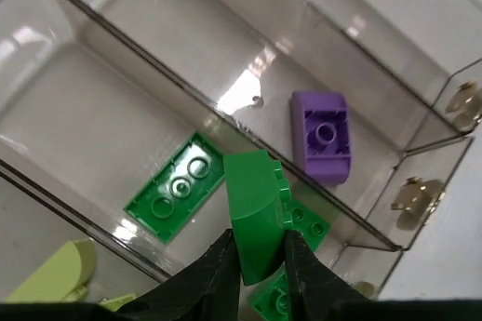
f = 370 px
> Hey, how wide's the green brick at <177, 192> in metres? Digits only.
0.031
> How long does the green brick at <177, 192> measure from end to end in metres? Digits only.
0.062
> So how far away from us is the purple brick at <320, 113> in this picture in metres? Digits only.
0.230
